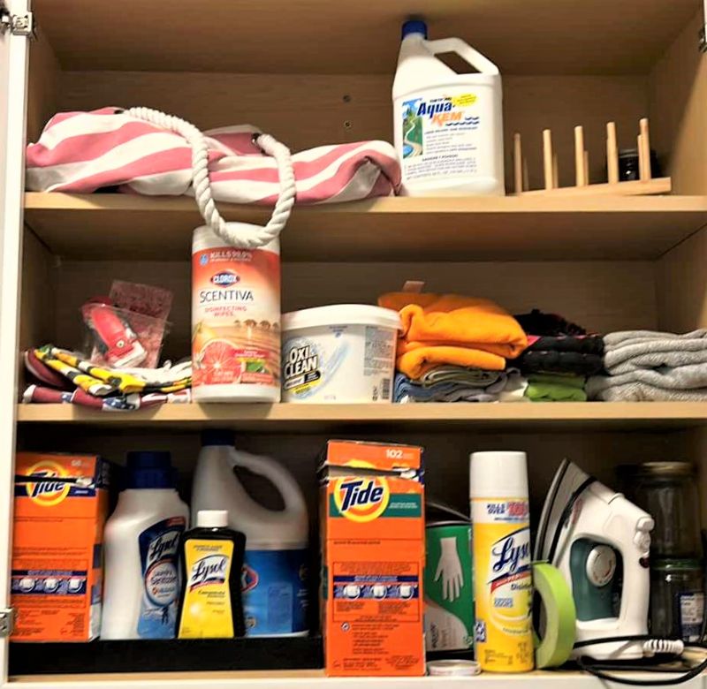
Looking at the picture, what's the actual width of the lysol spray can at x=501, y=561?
0.06 metres.
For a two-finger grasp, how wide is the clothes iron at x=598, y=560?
0.14 metres.
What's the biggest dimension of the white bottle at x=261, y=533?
0.27 metres.
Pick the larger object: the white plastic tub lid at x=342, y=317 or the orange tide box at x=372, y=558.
The orange tide box.
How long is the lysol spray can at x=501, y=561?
0.25 metres.
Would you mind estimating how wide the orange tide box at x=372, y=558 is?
0.11 metres.
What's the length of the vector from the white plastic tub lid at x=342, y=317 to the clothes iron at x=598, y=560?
0.43 metres.
